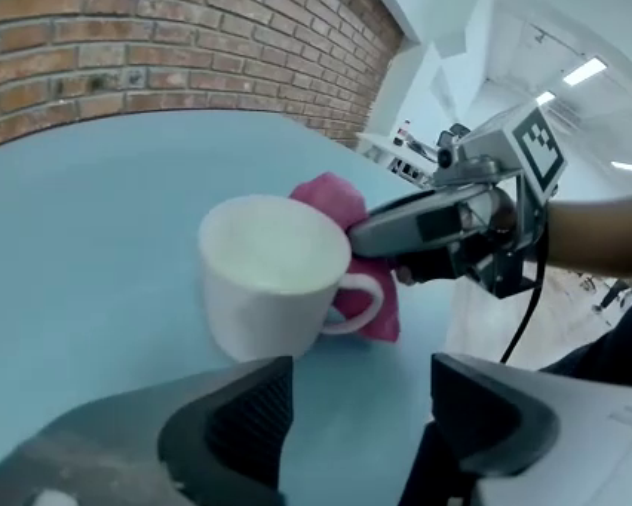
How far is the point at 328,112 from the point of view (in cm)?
104.4

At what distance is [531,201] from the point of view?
11.0cm

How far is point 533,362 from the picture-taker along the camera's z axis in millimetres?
1116

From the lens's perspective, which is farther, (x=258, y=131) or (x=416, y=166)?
(x=416, y=166)

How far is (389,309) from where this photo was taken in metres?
0.159

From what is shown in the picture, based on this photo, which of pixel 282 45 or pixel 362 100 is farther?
pixel 362 100

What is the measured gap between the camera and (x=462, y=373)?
6.1 centimetres

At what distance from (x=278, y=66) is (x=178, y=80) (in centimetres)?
36.3

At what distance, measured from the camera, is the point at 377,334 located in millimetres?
163

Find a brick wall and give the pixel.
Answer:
(100, 8)

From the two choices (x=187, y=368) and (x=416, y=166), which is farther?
(x=416, y=166)

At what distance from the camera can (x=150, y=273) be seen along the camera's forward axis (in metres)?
0.190

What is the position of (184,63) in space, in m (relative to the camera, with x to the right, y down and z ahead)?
(-0.370, -0.492, 0.458)

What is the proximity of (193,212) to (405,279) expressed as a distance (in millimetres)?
253

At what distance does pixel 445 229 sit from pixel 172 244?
25.2 centimetres

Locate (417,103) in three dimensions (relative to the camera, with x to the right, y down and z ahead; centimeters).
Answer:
(69.7, -109.0, 131.3)

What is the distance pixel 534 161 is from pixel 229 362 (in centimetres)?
26.5

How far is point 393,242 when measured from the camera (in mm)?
141
